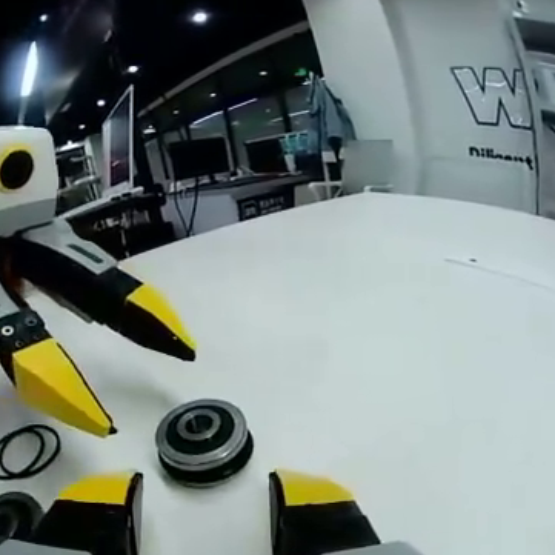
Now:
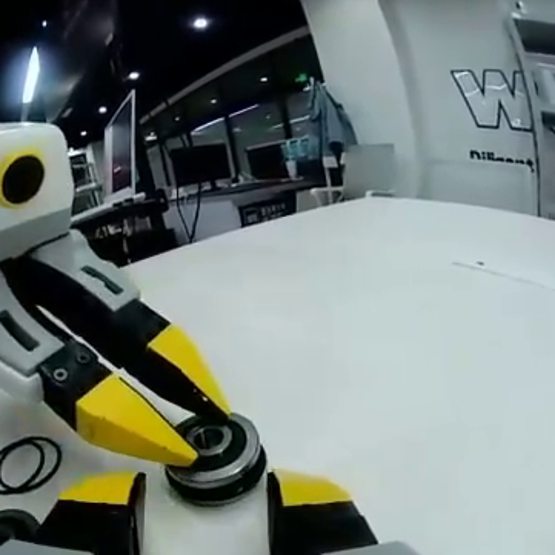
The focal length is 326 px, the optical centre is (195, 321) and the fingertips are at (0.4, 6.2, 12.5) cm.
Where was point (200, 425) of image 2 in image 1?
[191, 411]
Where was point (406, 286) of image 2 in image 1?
[398, 281]
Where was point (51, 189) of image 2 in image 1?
[40, 180]
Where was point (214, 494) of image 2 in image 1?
[202, 476]
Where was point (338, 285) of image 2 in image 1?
[331, 279]
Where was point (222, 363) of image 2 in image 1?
[214, 354]
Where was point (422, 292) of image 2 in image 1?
[413, 288]
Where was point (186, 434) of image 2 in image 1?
[178, 420]
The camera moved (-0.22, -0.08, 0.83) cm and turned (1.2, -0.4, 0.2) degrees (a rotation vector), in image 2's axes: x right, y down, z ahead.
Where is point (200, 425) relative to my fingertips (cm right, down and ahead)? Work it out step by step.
In image 1: (191, 411)
Lens distortion: small
Corrected for the turn = (191, 411) rotated by (-1.2, 0.4, -0.2) degrees = (194, 418)
Parallax in y = 418 - 425 = -7 px, too small to triangulate
Estimated depth ≈ 13.7 cm
Right of the camera = (x - centre x) · depth / focal length = (200 - 195) · 13.7 / 326 = 0.2 cm
Down from the camera = (y - centre y) · depth / focal length = (425 - 321) · 13.7 / 326 = 4.4 cm
Offset = (right, down, depth) - fingertips = (0.2, 4.4, 13.7) - (0.4, 6.2, 12.5) = (-0.2, -1.8, 1.2) cm
Between the fingers? maybe
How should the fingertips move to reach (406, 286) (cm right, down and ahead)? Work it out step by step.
In image 1: (398, 281)
Lens distortion: too large to triangulate
Estimated depth ≈ 26.3 cm
Right of the camera ≈ 20.2 cm
Down from the camera ≈ -3.3 cm
Offset = (right, down, depth) - fingertips = (20.2, -3.3, 26.3) - (0.4, 6.2, 12.5) = (19.8, -9.5, 13.8) cm
Between the fingers? no
